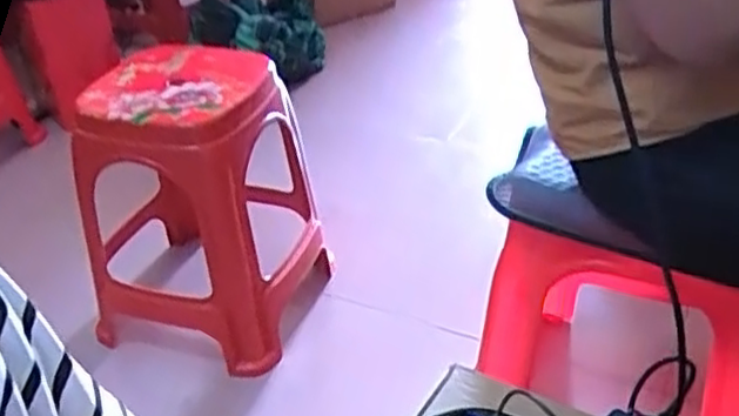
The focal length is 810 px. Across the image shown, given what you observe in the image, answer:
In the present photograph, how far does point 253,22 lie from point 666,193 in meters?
1.491

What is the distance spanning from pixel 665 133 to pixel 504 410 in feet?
0.910

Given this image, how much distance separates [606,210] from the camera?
0.801 meters

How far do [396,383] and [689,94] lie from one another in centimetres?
95.4

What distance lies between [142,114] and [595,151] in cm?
67.9

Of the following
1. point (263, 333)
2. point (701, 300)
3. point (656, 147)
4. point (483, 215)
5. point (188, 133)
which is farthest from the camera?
point (483, 215)

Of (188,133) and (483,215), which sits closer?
(188,133)

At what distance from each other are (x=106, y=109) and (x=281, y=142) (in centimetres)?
34.9

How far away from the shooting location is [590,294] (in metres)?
1.372

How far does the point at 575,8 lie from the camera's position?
737mm

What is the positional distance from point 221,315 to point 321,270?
0.962ft

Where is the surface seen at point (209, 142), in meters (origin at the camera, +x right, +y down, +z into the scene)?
(-0.220, -0.090, 1.109)

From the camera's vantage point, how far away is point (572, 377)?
133.3 cm

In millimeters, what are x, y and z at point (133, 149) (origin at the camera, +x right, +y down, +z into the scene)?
(-337, -83, 1151)

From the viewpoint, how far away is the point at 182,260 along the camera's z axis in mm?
1631

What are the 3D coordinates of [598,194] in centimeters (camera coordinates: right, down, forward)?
(22.5, -1.3, 79.4)

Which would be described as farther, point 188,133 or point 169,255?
point 169,255

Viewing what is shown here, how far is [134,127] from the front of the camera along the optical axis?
3.800 feet

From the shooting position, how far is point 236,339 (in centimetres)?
129.5

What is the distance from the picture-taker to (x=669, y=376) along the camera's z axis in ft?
3.147

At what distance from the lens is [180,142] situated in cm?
113.2

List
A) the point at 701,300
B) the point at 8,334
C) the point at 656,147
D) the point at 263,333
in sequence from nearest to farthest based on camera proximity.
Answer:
the point at 8,334
the point at 656,147
the point at 701,300
the point at 263,333

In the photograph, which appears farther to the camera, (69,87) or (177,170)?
(69,87)
